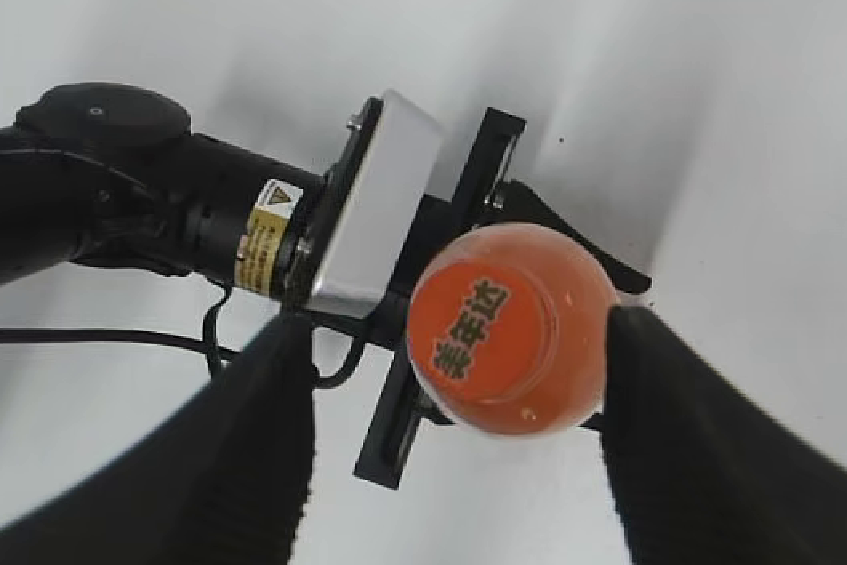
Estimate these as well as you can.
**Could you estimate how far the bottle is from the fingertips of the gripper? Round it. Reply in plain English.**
The gap from the gripper tips to the bottle is around 2 in.

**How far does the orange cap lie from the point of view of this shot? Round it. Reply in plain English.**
Measured from the camera, the orange cap is 6 in away.

